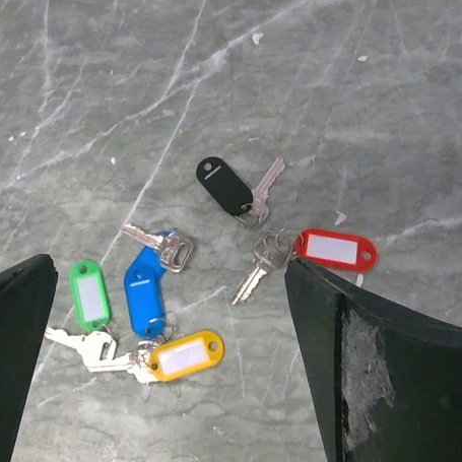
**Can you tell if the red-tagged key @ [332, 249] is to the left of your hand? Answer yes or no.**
no

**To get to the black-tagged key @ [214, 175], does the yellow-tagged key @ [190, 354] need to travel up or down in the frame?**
up

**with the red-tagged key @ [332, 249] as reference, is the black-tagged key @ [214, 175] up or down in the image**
up

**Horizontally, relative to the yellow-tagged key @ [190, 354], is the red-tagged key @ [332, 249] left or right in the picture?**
right

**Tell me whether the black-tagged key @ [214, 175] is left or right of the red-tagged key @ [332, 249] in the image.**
left

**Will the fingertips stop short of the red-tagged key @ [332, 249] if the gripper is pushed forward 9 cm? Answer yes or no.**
no

